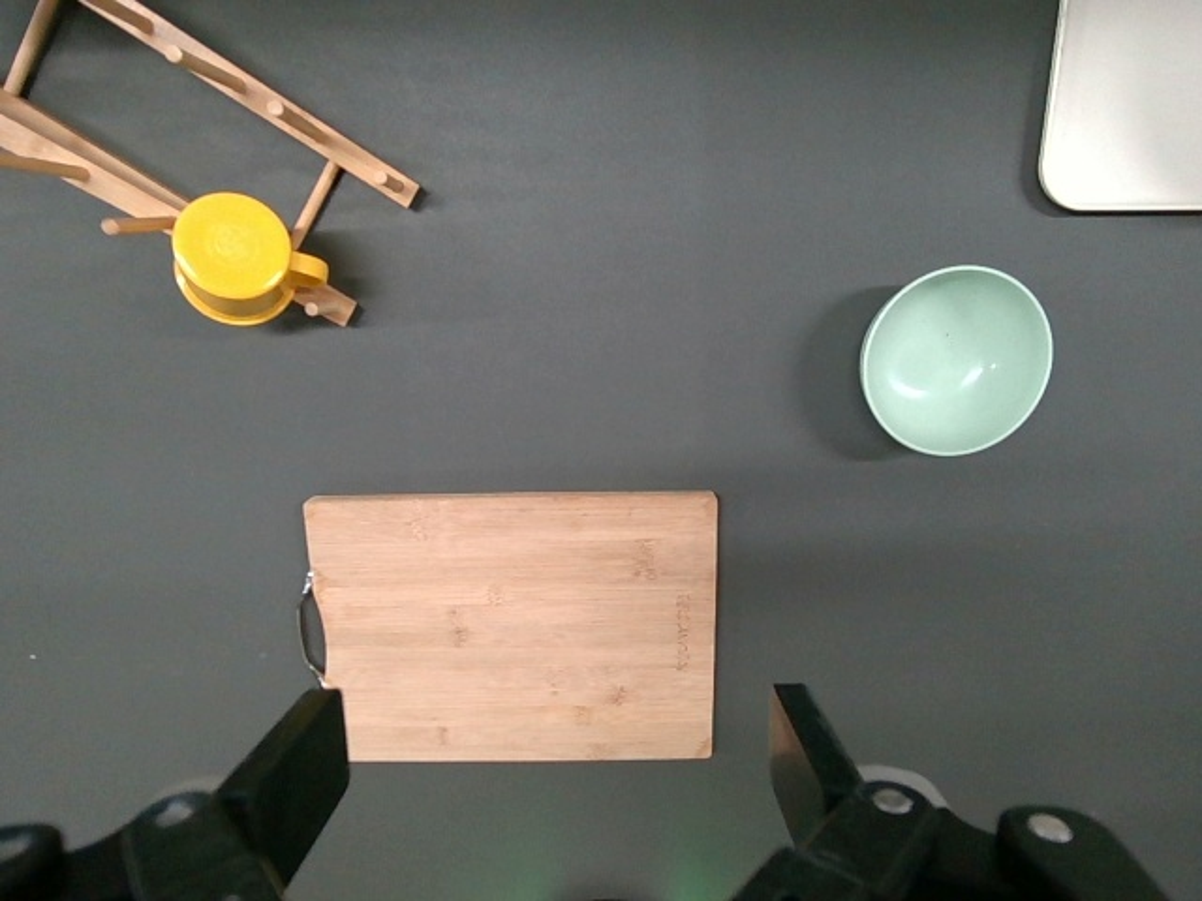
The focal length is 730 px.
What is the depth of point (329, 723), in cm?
14.3
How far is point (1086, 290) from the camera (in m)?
0.552
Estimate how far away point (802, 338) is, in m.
0.562
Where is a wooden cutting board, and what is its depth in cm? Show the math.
Position in the image: (508, 627)
Endpoints: (323, 629), (713, 625)
Apparent size = √((713 - 323)² + (629 - 625)²) = 390 px
Physical size ≈ 32.5 cm
Distance from the camera = focal length × physical size / apparent size = 730 × 32.5 / 390 = 60.8 cm
